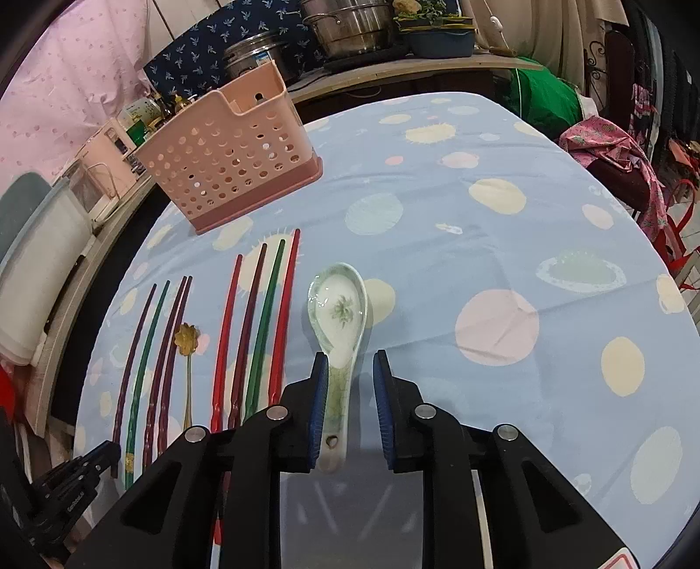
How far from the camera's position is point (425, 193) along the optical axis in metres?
0.21

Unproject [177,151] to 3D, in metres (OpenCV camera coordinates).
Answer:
(-0.187, -0.153, 0.217)

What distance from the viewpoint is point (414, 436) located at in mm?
71

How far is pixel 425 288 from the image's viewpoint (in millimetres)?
159

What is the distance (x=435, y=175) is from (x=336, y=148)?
161mm

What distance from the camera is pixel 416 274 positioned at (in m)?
0.17

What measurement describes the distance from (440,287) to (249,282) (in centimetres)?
15.1

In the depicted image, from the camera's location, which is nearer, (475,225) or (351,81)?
(475,225)

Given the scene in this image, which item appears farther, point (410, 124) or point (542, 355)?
point (410, 124)

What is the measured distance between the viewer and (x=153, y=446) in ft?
0.50

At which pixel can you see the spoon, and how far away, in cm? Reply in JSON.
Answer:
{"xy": [339, 324], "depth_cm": 15.8}

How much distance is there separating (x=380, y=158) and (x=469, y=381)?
239 millimetres

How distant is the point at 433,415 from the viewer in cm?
7.5

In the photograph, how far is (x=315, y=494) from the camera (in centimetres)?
11.1

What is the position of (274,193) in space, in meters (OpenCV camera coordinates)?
(-0.088, -0.114, 0.285)

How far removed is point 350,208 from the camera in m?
0.23

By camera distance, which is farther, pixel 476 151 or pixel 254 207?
pixel 254 207

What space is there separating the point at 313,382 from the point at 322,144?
1.137 feet
